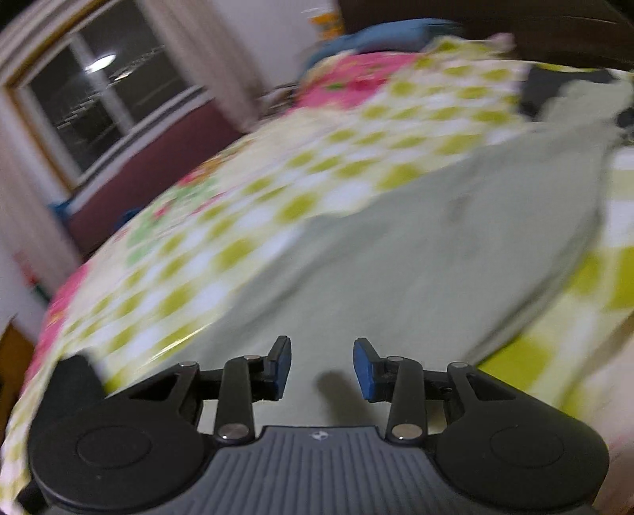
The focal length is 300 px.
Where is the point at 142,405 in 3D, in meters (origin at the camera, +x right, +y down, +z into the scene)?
(-0.046, 0.034, 0.062)

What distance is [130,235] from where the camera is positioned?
34.60 inches

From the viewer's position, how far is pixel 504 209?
0.211m

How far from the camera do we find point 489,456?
4.6 cm

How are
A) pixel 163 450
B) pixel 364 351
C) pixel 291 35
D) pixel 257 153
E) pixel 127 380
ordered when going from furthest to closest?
pixel 291 35 → pixel 257 153 → pixel 127 380 → pixel 364 351 → pixel 163 450

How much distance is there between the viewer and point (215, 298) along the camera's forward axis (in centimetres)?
33.6

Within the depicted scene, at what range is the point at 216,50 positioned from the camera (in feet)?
4.996

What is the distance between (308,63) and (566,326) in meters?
1.473

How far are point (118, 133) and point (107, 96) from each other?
369 mm

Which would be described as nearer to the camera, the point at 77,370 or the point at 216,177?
the point at 77,370

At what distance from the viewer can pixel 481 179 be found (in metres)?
0.249

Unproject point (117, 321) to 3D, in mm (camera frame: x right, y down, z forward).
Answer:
(-347, 78, 418)

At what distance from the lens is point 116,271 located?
0.650 m

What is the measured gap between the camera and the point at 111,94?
159.5 cm

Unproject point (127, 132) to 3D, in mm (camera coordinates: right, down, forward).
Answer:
(-1511, -1134, 1761)

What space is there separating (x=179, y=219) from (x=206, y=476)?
2.318ft

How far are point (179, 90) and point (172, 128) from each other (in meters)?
0.424

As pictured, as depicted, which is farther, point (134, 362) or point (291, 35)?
point (291, 35)

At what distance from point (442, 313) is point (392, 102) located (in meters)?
0.609

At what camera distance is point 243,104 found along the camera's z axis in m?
1.765

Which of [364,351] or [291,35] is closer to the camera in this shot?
[364,351]

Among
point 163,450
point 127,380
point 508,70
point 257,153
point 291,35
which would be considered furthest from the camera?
point 291,35

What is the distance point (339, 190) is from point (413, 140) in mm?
168
